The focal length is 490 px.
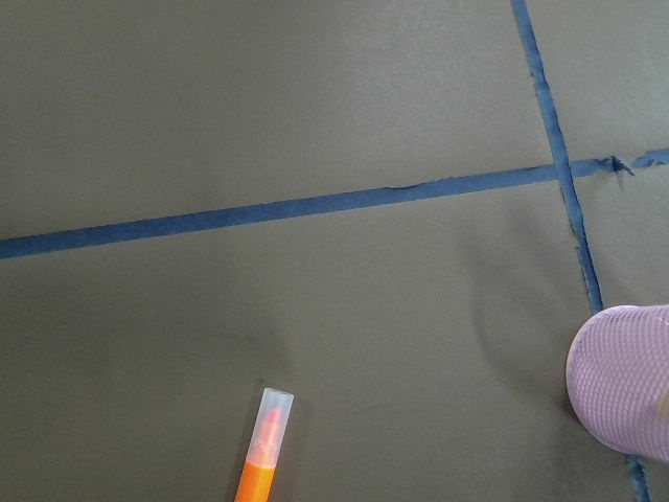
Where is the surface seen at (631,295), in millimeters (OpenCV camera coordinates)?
(176, 25, 288)

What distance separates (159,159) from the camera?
0.880 ft

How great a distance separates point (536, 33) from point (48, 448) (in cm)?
36.6

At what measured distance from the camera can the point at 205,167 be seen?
270 millimetres

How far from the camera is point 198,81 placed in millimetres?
279

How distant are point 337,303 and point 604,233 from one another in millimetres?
168

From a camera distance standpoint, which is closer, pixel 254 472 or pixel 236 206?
pixel 254 472

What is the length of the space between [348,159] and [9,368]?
0.207m

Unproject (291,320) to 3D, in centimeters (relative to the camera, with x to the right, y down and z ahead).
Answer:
(-2.4, 3.6, 26.1)

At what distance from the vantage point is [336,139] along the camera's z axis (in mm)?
282

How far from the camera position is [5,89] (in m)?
0.265

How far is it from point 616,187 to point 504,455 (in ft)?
0.572

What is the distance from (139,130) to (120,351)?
0.121m

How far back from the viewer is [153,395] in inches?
9.72

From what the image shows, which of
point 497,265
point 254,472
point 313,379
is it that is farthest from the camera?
point 497,265

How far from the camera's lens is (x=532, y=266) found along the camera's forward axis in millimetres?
283

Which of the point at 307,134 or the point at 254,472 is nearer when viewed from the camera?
the point at 254,472

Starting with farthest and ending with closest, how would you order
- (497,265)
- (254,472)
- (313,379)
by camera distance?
(497,265), (313,379), (254,472)

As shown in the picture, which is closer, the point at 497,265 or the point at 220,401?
the point at 220,401

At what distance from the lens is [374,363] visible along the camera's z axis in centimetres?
26.3

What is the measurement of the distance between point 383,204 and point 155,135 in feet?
0.437

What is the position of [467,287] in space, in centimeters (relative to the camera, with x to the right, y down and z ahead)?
(7.5, 1.9, 27.6)

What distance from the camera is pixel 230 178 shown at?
0.271m
